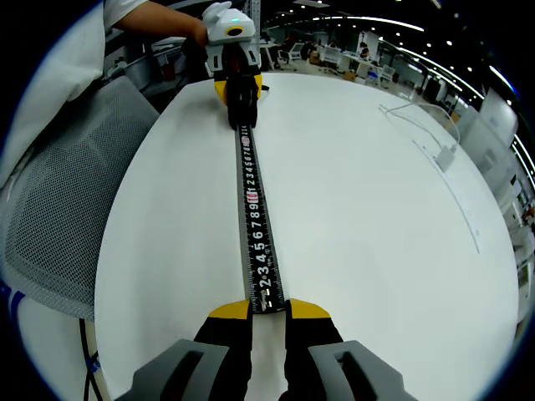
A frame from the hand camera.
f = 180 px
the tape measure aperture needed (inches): 1.0
